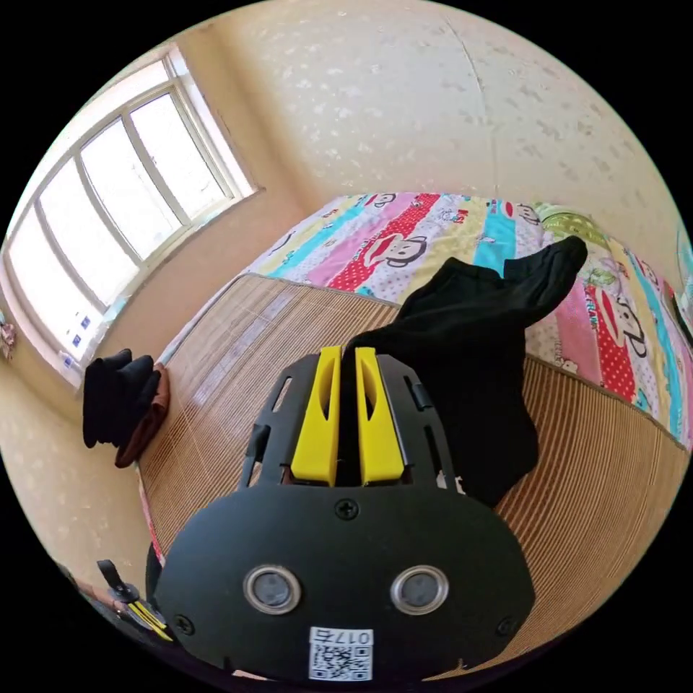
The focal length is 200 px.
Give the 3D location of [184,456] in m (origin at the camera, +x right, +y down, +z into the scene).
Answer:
(-0.409, 0.255, 0.370)

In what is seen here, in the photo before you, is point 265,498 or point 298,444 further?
point 298,444

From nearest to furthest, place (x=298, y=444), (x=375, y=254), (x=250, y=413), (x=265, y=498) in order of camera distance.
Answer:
(x=265, y=498) → (x=298, y=444) → (x=250, y=413) → (x=375, y=254)

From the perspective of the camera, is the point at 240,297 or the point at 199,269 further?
the point at 199,269

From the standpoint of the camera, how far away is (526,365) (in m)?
0.24

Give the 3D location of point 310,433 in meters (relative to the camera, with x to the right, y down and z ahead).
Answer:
(-0.014, 0.029, 0.071)

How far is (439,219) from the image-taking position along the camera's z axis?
0.56 m

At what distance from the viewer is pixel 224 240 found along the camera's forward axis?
1.04 m

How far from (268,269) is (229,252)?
0.65 metres

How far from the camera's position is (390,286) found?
1.437 ft

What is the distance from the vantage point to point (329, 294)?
1.626 feet

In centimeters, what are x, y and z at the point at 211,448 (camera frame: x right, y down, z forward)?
(-30.1, 20.7, 35.9)

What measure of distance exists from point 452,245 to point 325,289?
36.9cm

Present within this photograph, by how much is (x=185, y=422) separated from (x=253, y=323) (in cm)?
34.6

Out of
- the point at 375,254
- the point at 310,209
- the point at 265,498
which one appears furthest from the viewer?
the point at 310,209

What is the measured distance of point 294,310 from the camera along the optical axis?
1.670ft

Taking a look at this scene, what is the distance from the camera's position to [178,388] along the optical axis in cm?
53.4

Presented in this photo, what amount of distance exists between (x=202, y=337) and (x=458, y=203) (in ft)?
3.67

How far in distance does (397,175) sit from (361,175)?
23.0 cm

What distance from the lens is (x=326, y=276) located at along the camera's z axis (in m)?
0.55

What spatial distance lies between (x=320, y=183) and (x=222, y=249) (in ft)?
2.53

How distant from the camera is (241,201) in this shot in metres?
1.00

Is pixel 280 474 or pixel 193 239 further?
pixel 193 239
